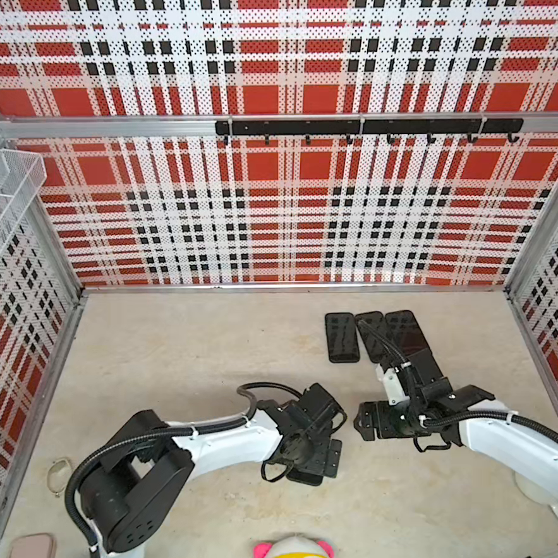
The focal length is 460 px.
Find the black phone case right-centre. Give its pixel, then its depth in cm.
(376, 332), 112.1 cm
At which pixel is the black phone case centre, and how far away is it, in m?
(341, 327), 1.131 m
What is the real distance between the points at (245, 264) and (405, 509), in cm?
72.0
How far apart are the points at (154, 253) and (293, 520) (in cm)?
73.9
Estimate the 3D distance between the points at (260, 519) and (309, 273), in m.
0.670
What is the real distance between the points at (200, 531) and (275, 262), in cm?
69.3
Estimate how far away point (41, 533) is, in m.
0.835
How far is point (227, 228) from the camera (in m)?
1.148
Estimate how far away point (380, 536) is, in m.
0.838
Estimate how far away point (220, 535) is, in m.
0.844
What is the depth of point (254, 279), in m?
1.282
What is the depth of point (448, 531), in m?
0.844
